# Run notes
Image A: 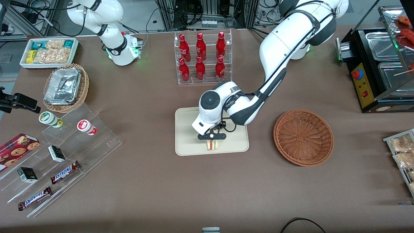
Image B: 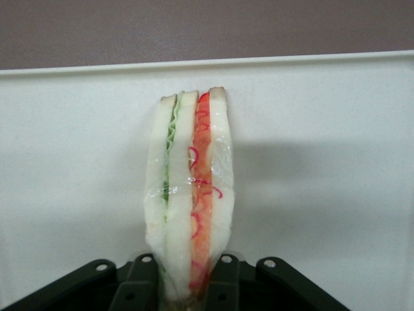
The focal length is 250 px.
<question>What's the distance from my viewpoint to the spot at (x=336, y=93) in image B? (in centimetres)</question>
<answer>Depth: 18.9 centimetres.</answer>
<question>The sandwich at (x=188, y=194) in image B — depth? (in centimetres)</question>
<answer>Its depth is about 12.7 centimetres.</answer>
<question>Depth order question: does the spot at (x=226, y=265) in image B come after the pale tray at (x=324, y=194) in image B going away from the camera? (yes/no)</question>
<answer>no</answer>
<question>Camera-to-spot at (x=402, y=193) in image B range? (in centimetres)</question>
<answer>Close to 20.3 centimetres.</answer>
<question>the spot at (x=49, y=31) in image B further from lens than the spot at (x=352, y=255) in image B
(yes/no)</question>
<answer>no</answer>
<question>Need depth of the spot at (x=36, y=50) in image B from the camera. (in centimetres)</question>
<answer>I'd estimate 18.5 centimetres.</answer>
